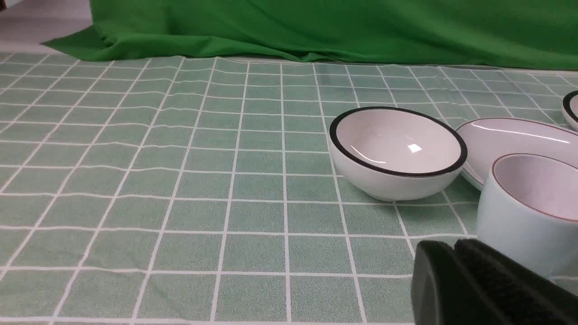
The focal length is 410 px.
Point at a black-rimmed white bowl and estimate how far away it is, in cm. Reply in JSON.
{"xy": [398, 151], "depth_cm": 36.9}
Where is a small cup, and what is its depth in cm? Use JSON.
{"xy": [533, 211], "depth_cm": 23.7}
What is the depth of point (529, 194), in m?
0.299
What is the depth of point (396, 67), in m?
0.613
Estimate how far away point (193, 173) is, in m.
0.370
